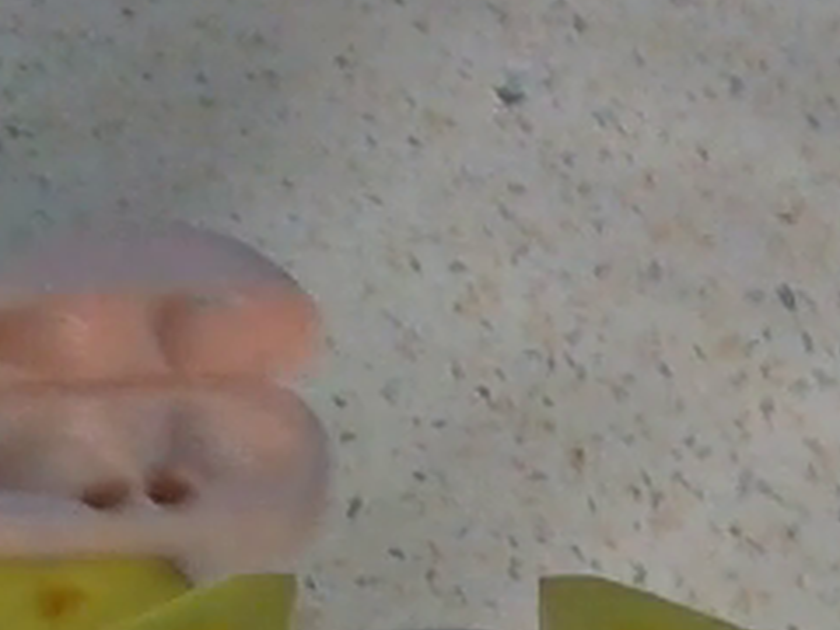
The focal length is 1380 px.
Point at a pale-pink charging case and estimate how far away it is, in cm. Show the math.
Pixel: (127, 362)
Opposite edges: (131, 232), (131, 554)
Size in pixels = 554 - 232 = 322 px
Real size ~ 4.0 cm
Distance = focal length * real size / size in pixels = 1380 * 4.0 / 322 = 17.1 cm
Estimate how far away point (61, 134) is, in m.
0.327
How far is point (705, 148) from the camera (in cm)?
28.2
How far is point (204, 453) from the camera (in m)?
0.175
